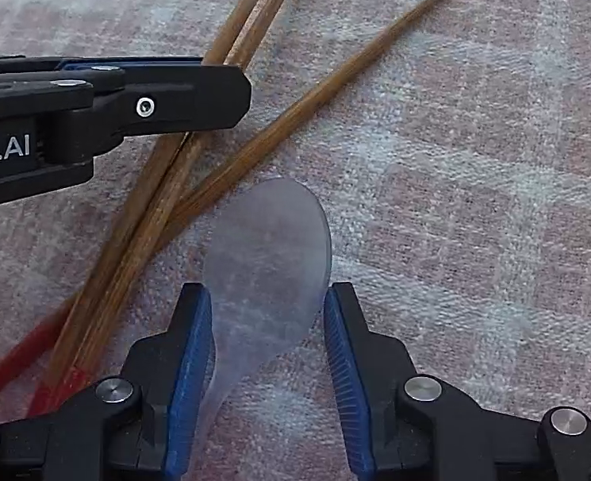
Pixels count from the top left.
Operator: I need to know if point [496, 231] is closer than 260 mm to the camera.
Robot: Yep.
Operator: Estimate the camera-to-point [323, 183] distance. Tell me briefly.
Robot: From the viewpoint of this photo, point [323, 183] is 141 mm away.
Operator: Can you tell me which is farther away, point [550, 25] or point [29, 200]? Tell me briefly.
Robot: Of point [550, 25] and point [29, 200], the one with the larger depth is point [29, 200].
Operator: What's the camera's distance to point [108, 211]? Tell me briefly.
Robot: From where the picture was taken, point [108, 211] is about 155 mm away.
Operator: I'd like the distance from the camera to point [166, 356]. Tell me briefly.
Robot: In this image, the depth of point [166, 356] is roughly 93 mm.
